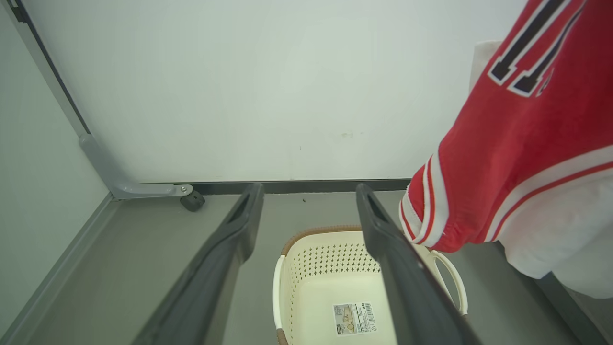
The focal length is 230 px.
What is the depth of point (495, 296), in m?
0.51
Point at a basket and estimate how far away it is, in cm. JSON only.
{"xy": [331, 307], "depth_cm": 47.7}
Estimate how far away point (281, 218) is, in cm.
65.2
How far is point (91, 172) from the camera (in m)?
0.54
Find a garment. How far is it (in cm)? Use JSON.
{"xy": [514, 178], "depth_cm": 17.1}
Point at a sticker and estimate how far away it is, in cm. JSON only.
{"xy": [354, 316], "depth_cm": 46.7}
